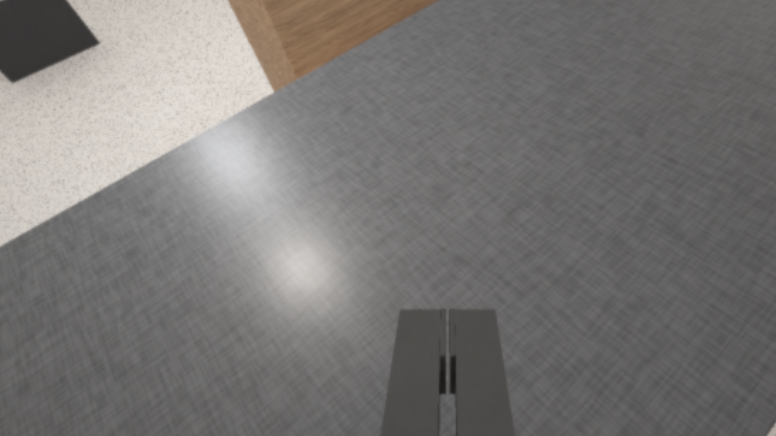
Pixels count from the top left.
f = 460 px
> Along the gripper's forward direction, how far do the fingertips have left to the spot at [741, 348]? No need to be exact.
215 millimetres
> Sideways, where's the spot at [449, 193] compared to the fingertips? No need to be exact.
3 millimetres to the right
> Teleop check — nudging the hand 300 millimetres forward, would it still be short of the spot at [449, 193]?
yes
> Tell me the along-axis distance from the gripper's tips to the spot at [244, 299]. No need to be exact.
315 millimetres
